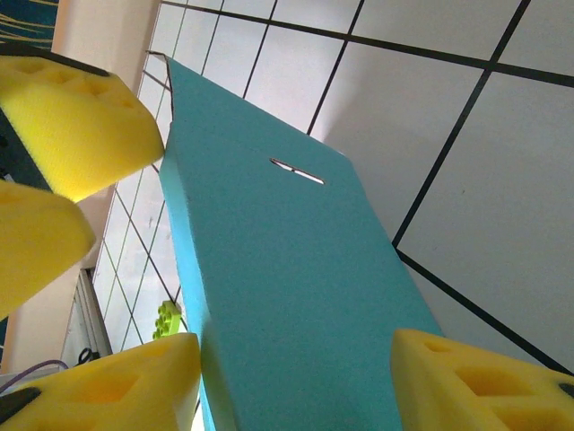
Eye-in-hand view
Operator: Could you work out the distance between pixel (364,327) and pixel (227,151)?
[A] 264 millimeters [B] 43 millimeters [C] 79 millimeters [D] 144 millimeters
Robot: [C] 79 millimeters
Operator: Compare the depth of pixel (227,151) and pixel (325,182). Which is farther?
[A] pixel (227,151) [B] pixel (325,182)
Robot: [B] pixel (325,182)
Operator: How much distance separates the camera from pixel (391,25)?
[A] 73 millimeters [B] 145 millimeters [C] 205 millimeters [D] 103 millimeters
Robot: [C] 205 millimeters
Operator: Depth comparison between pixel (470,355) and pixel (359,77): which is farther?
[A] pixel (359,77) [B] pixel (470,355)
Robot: [A] pixel (359,77)
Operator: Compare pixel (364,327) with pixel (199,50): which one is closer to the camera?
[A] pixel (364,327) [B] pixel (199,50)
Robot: [A] pixel (364,327)
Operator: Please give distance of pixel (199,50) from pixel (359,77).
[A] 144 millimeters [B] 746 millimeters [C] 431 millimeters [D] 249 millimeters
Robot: [D] 249 millimeters
